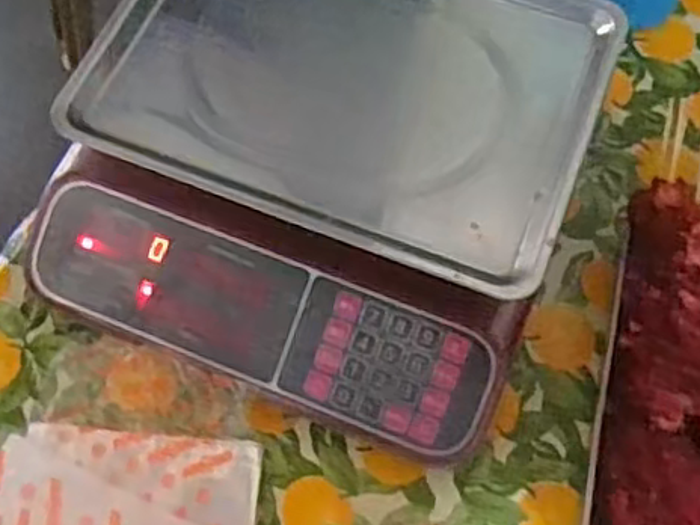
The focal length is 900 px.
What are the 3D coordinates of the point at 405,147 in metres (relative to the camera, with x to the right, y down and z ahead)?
(0.036, -0.076, 0.588)

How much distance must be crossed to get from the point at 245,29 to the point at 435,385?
0.273m

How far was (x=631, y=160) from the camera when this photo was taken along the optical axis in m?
0.693

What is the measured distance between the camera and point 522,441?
0.601 meters

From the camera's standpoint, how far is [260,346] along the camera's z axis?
1.896 feet

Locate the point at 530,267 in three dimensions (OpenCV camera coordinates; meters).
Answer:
(0.106, 0.003, 0.530)

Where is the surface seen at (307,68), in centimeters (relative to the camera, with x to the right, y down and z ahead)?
(-2.9, -13.2, 60.8)

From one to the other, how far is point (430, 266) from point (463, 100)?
4.57 inches

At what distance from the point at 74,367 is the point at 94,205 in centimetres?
10.9

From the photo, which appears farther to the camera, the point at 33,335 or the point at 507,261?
the point at 33,335

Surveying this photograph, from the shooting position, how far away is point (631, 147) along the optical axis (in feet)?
2.294

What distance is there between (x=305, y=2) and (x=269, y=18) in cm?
2.8

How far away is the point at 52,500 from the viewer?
0.566 m

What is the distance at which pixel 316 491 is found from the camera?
1.931 ft

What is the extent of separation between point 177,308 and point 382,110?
0.188m

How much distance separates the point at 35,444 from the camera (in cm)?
58.3

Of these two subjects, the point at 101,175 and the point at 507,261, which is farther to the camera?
the point at 101,175

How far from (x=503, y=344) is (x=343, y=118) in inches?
7.15

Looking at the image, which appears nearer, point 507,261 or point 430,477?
point 507,261

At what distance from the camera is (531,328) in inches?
25.14

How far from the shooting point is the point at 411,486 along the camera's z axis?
23.30 inches
